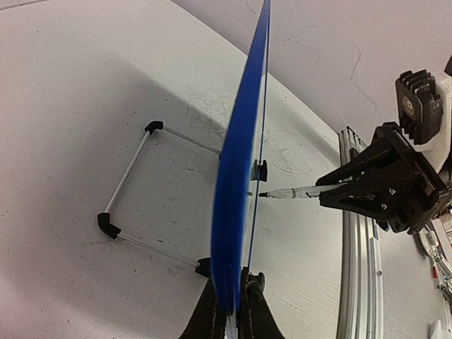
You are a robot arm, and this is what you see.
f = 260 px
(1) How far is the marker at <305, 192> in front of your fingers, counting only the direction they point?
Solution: 11.1 centimetres.
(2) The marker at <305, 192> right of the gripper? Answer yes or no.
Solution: Yes.
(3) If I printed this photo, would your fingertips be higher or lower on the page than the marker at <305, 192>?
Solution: Lower.
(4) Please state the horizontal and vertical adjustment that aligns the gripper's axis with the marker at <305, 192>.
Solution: Right by 5.9 centimetres and down by 3.0 centimetres.
